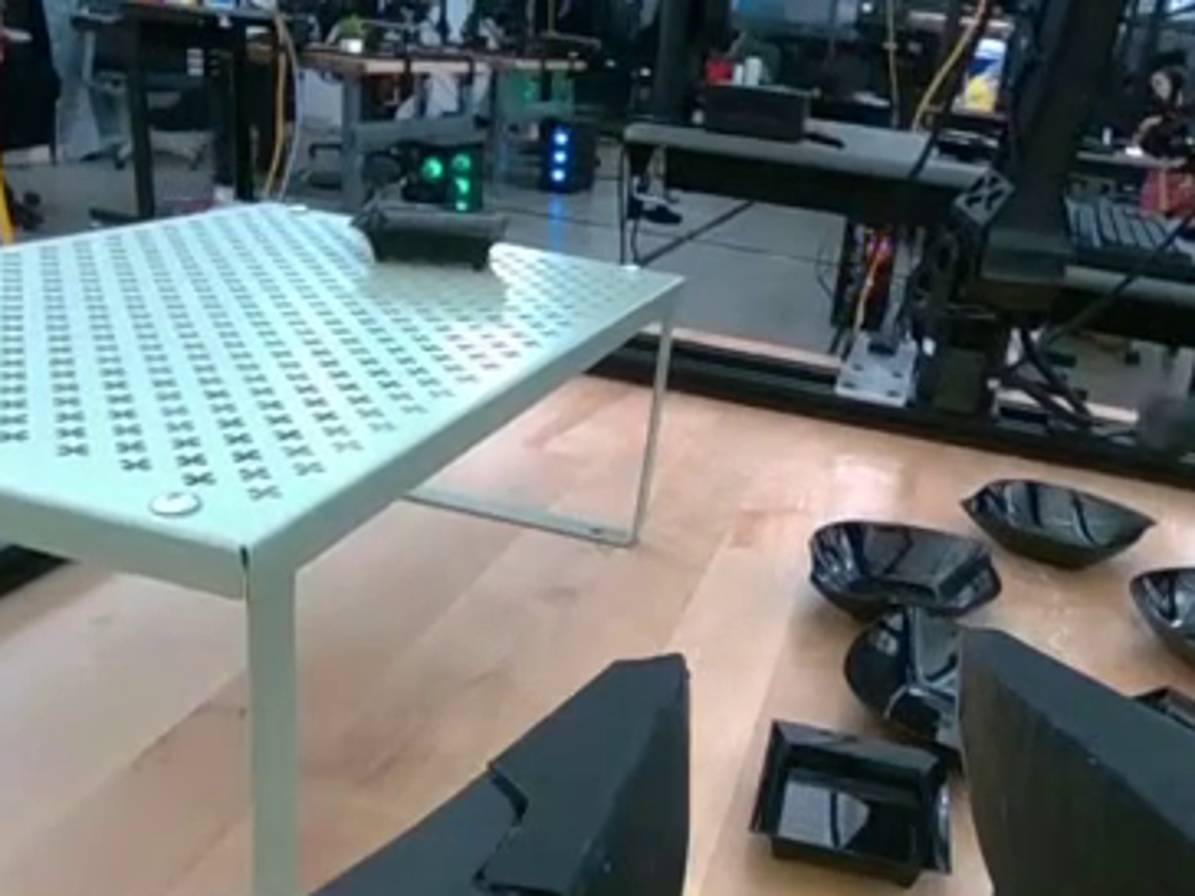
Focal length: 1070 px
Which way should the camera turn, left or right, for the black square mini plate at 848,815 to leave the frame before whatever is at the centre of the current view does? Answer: left
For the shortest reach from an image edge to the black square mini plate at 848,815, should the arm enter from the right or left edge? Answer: right
